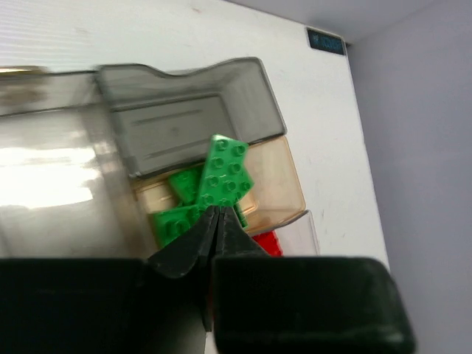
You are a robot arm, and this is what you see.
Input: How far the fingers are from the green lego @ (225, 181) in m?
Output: about 0.094 m
